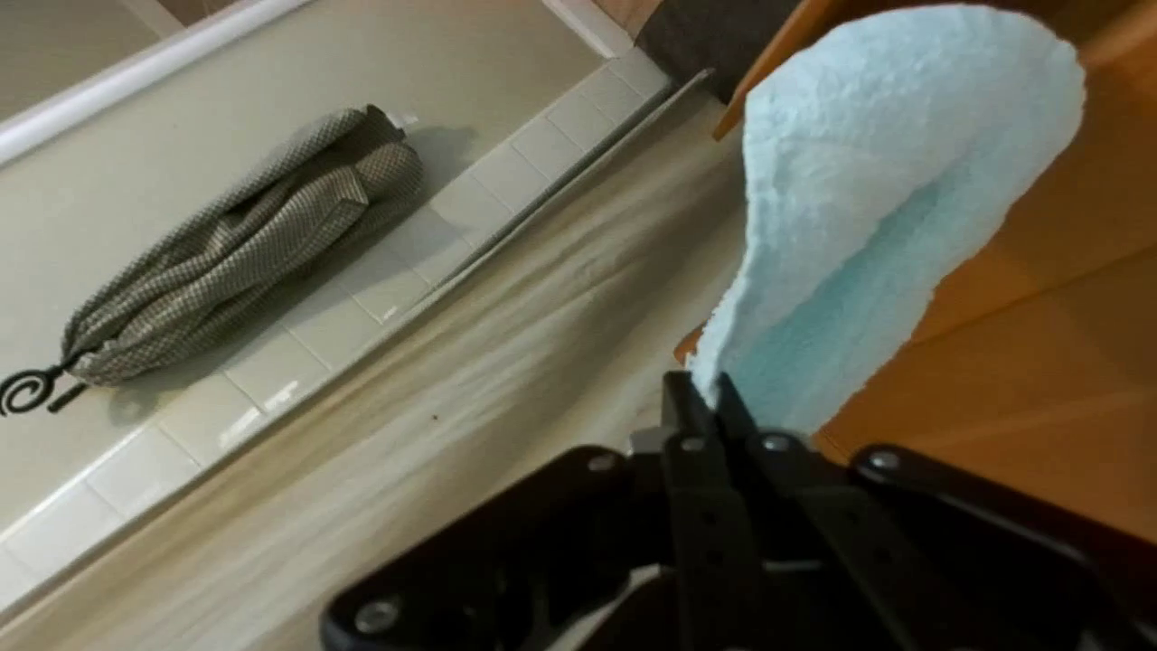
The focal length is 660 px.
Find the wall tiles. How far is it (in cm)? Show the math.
Position in the image: (273, 369)
Endpoints: (300, 302), (349, 364)
Size in the image = sqrt((349 - 300)^2 + (364 - 302)^2) = 79 px
True size ≈ 14.1 cm
Distance = focal length * true size / size in the image = 660 * 14.1 / 79 = 117.8 cm
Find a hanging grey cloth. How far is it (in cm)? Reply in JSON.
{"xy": [244, 252], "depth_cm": 102.0}
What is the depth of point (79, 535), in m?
0.95
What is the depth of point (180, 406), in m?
1.04
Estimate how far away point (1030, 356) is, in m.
0.39
